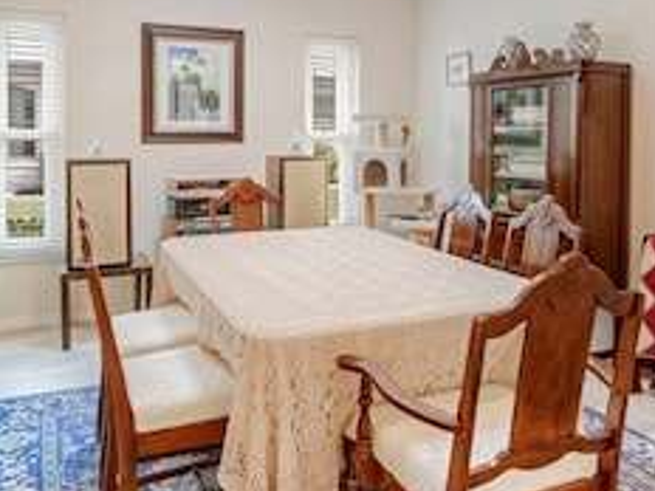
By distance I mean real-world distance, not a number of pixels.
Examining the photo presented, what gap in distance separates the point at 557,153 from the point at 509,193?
558 millimetres

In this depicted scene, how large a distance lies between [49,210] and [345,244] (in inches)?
99.0

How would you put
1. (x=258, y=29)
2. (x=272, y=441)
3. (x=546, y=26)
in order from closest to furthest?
(x=272, y=441) < (x=546, y=26) < (x=258, y=29)

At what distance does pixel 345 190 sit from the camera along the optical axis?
536 cm

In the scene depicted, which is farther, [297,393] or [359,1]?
[359,1]

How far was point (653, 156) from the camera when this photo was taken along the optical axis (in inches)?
134

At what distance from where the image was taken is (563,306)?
1.43 meters

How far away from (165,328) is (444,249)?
1.35m

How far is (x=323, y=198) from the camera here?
15.7 feet

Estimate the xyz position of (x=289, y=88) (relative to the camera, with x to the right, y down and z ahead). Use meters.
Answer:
(-0.28, -1.28, 4.97)

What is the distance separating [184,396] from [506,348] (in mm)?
991

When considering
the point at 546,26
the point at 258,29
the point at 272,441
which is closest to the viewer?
the point at 272,441

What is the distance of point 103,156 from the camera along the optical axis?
4483mm

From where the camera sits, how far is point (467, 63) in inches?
188

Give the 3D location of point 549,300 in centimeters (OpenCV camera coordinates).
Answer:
(48, 10, 141)

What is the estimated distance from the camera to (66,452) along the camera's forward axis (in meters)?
2.87

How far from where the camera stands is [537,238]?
2706 millimetres

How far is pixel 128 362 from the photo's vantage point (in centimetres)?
233

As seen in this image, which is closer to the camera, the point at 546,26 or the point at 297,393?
the point at 297,393

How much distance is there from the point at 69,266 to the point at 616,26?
12.0 ft

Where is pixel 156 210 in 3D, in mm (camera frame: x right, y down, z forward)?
(-1213, -311, 4757)

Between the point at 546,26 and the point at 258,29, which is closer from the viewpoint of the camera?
the point at 546,26

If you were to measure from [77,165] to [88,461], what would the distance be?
209 centimetres
